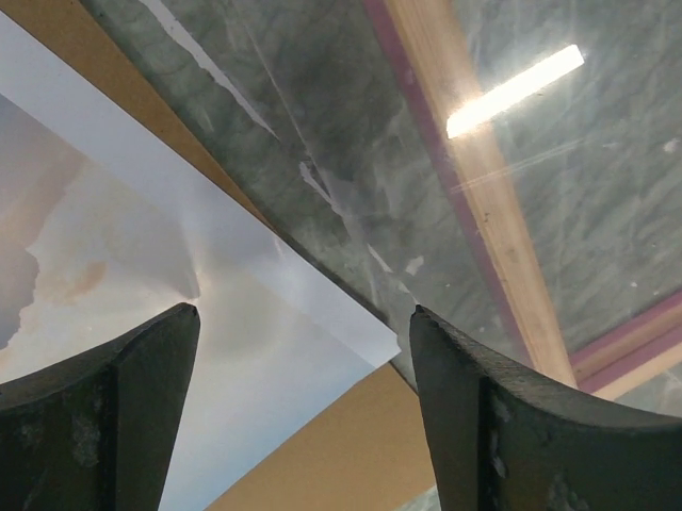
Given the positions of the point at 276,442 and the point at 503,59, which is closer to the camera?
the point at 503,59

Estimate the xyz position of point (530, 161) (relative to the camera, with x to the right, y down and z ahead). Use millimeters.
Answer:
(69, -34, 171)

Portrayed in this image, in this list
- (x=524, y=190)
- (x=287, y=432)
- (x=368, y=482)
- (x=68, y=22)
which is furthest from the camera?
(x=368, y=482)

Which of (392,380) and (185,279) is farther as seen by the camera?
(392,380)

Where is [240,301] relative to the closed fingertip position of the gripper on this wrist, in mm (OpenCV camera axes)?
(-23, -2, 15)

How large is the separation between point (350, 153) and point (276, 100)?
0.097 ft

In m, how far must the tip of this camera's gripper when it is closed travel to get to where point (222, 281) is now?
0.03

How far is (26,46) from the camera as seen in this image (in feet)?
0.36

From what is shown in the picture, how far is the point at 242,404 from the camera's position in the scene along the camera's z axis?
19.0 centimetres

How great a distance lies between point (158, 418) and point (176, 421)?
0.01m

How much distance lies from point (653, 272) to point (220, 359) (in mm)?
203

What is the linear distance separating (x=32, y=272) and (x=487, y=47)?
158 millimetres

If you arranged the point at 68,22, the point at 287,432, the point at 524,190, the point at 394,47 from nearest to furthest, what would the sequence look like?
the point at 68,22
the point at 394,47
the point at 524,190
the point at 287,432

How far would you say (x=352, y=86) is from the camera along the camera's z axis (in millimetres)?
140

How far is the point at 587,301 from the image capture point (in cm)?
22.0

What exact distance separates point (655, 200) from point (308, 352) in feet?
0.52

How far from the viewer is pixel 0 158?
0.12m

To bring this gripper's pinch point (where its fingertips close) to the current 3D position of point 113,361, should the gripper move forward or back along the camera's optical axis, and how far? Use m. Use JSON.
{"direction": "back", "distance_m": 0.057}

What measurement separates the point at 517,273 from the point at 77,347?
0.521 feet

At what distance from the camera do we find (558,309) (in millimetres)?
217

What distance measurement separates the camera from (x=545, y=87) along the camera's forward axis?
0.518 feet

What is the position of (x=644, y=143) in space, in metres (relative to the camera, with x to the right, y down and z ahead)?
(0.117, -0.043, 0.182)

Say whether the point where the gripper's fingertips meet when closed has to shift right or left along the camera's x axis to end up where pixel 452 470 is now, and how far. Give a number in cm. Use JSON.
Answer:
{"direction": "right", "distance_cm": 3.7}

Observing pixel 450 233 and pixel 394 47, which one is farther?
pixel 450 233

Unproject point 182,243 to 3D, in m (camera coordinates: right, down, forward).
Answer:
(-0.051, -0.004, 0.146)

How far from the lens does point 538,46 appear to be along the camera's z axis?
0.15 meters

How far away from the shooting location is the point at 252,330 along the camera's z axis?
172 millimetres
